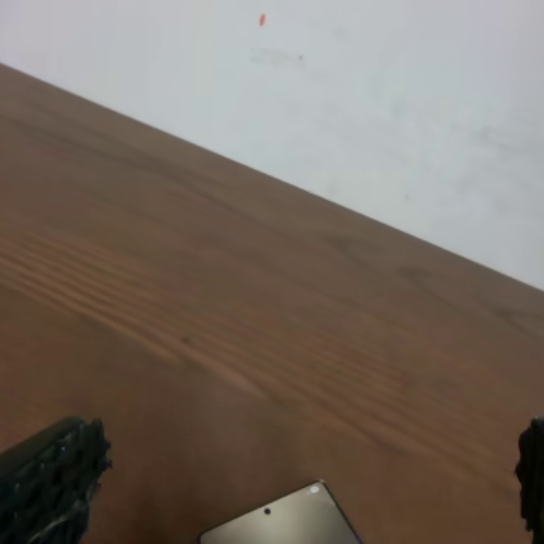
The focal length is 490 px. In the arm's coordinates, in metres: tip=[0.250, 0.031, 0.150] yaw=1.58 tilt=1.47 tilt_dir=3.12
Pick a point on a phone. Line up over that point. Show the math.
Phone: at (301, 520)
Going straight down, the gripper lands: below the image
Gap right in the image ≈ 0.050 m
Gap up in the image ≈ 0.083 m
Image right, in the arm's axes = (cos(yaw), sin(yaw)) = (cos(1.58), sin(1.58)) = (-0.009, 1.000)
Image up, in the arm's axes = (-sin(yaw), cos(yaw)) = (-1.000, -0.009)
Move = gap right × image right + gap up × image up = 0.050 × (-0.009, 1.000) + 0.083 × (-1.000, -0.009) = (-0.083, 0.049) m
Target = tip + move = (0.250, 0.031) + (-0.083, 0.049) = (0.167, 0.080) m
Length of the move = √((-0.083)² + 0.049²) = 0.096 m
Lined up before moving (within 0.02 m)? 0.096 ≥ 0.02, so no
